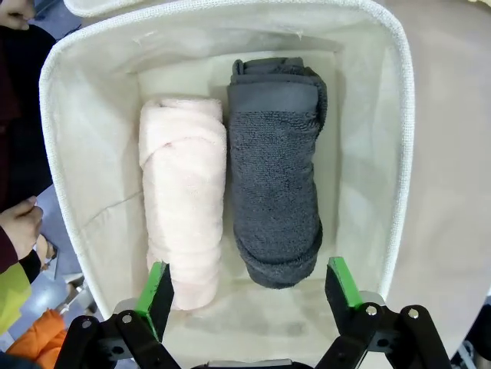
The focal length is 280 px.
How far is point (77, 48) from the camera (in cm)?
13.1
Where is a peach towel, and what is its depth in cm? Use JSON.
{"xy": [184, 200], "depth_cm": 23.2}
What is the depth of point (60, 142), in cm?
14.8
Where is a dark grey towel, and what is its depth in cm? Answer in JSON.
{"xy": [275, 176], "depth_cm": 21.0}
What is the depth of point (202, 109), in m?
0.22
